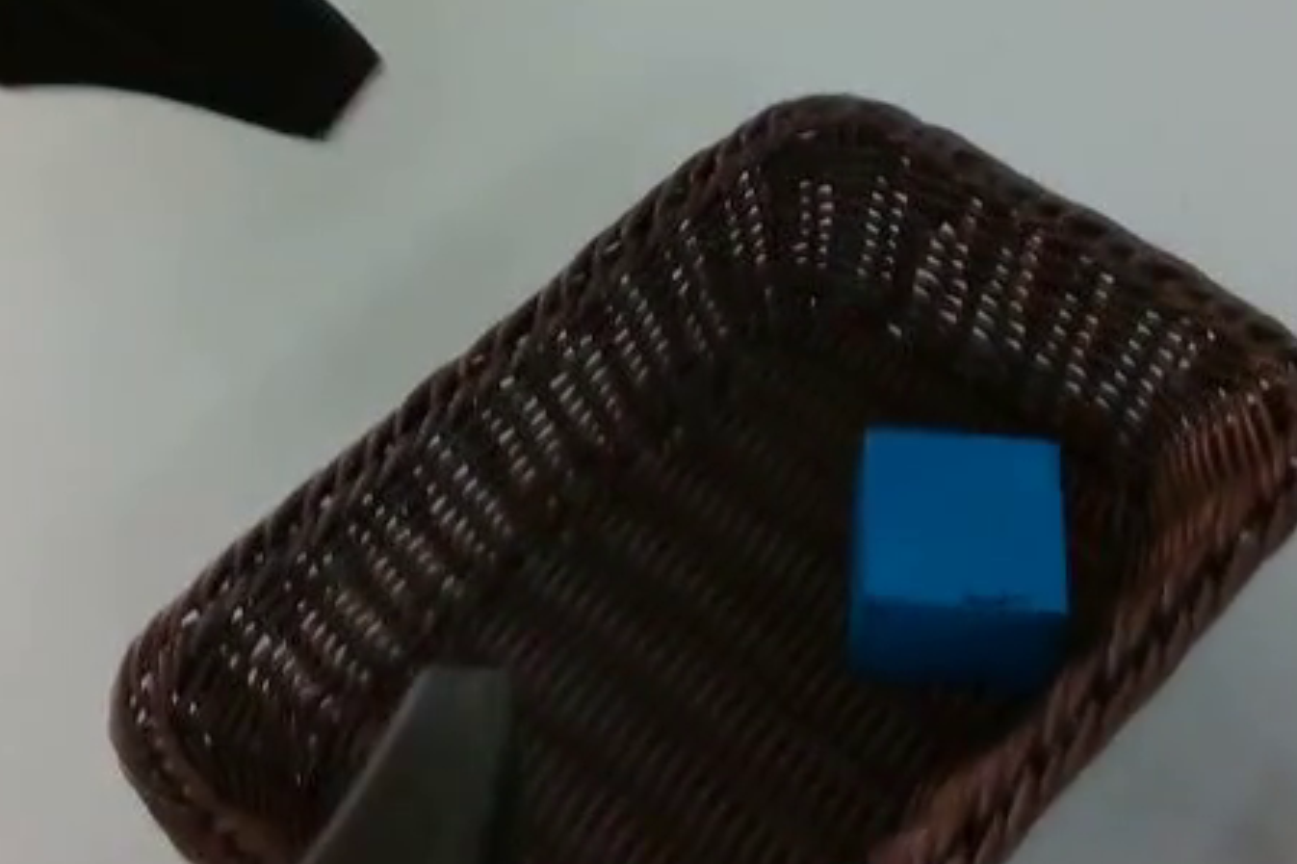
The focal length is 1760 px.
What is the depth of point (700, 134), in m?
0.625
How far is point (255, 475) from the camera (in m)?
0.552
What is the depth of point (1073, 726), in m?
0.412
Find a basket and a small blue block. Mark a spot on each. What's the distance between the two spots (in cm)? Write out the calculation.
Basket: at (599, 512), depth: about 52.3 cm
Small blue block: at (960, 512), depth: about 45.2 cm
Difference across the image: about 9.1 cm
Depth difference = 52.3 - 45.2 = 7.1 cm
Total distance = sqrt(difference across the image^2 + depth difference^2) = sqrt(9.1^2 + 7.1^2) = 11.5 cm
